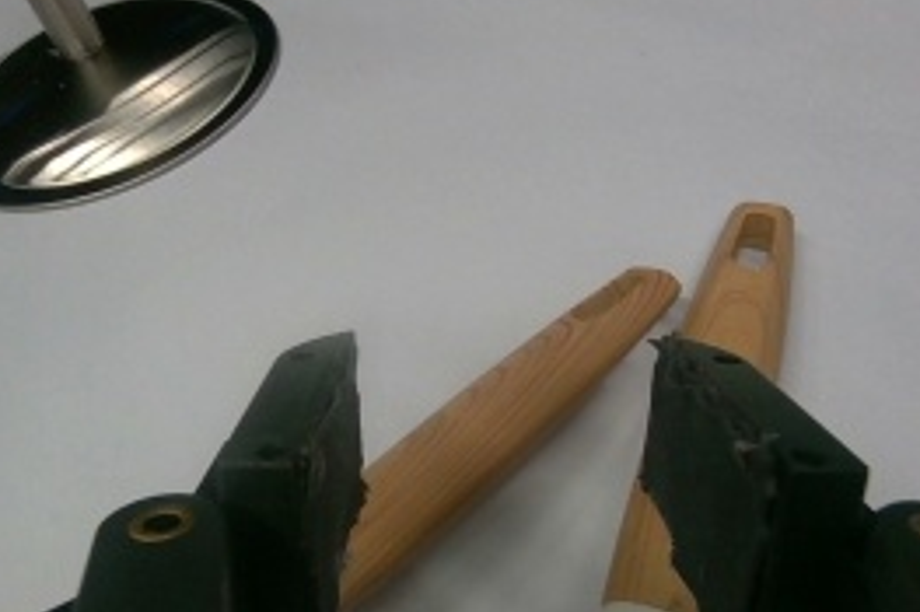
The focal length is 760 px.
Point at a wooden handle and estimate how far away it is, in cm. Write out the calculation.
Position in the image: (442, 466)
Endpoints: (462, 393), (520, 458)
Size in pixels = √((520 - 462)² + (458 - 393)²) = 87 px
Physical size ≈ 1.9 cm
Distance = focal length × physical size / size in pixels = 760 × 1.9 / 87 = 16.6 cm
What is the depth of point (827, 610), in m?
0.073
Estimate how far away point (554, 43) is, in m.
0.281
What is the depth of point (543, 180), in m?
0.237
